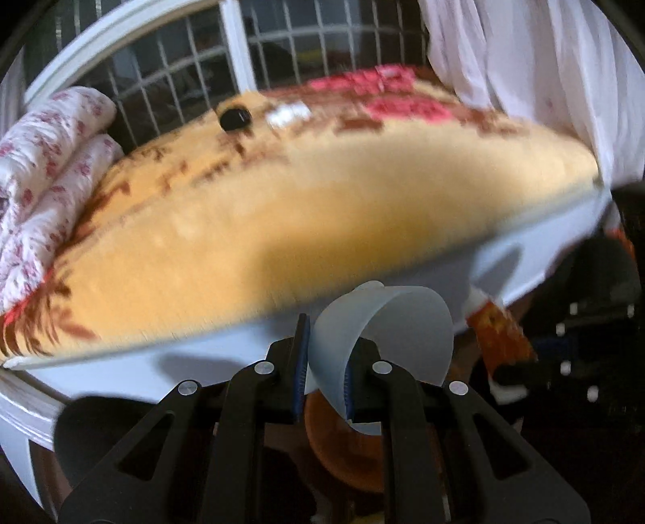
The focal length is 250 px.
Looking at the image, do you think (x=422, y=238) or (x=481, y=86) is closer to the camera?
(x=422, y=238)

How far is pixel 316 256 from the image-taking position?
18.0cm

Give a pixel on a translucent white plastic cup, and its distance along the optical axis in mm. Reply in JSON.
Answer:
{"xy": [387, 335], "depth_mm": 117}

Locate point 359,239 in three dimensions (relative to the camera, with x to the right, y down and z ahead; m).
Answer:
(0.026, -0.017, 0.183)

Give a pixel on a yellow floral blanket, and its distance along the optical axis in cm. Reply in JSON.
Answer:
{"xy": [282, 202], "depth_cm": 19.8}

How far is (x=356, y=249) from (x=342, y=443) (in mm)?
273

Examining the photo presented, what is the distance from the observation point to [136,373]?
0.273m

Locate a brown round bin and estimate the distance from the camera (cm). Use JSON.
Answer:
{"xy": [343, 448], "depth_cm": 26.8}

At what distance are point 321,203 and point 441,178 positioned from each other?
11.7 cm

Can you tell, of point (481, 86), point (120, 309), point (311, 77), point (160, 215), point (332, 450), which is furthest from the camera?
point (311, 77)

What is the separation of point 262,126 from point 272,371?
0.457 metres

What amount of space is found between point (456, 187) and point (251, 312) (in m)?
0.207

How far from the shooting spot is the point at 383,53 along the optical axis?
675 mm

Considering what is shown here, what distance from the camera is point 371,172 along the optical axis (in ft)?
0.684

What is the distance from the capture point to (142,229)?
0.673 feet

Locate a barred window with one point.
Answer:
(242,65)

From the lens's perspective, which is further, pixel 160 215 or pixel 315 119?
pixel 315 119

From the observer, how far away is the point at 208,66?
0.565m

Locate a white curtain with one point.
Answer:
[544, 81]

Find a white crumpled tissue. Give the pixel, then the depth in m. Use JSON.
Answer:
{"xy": [288, 115], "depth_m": 0.379}

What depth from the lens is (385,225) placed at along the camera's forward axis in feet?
0.607

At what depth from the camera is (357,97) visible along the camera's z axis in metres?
0.511

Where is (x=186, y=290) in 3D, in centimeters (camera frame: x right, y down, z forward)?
(-10.5, 2.1, 16.8)
